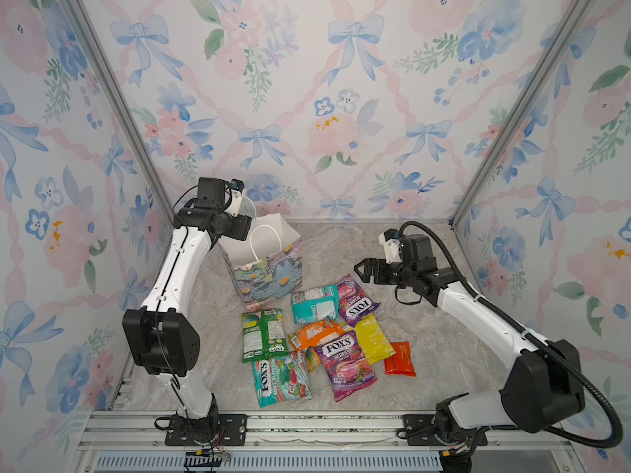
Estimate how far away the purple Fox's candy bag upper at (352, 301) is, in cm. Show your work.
Real size ≈ 13.8 cm
Endpoints: (336, 286), (367, 316)
Size in the image = √((367 − 336)² + (316 − 286)²) = 43 px
Focal length ≈ 290 px
Depth = focal length × real size ÷ size in the image = 290 × 13.8 ÷ 43 = 93.1 cm
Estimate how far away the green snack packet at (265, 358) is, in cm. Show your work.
Real size ≈ 13.7 cm
Endpoints: (242, 363), (288, 354)
Size in the image = √((288 − 242)² + (363 − 354)²) = 47 px
Depth = focal length × real size ÷ size in the image = 290 × 13.7 ÷ 47 = 84.5 cm
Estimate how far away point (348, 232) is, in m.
1.20
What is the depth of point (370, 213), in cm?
125.1
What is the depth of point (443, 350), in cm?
89.4
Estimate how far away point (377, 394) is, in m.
0.81
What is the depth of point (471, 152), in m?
1.03
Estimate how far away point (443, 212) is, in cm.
124.4
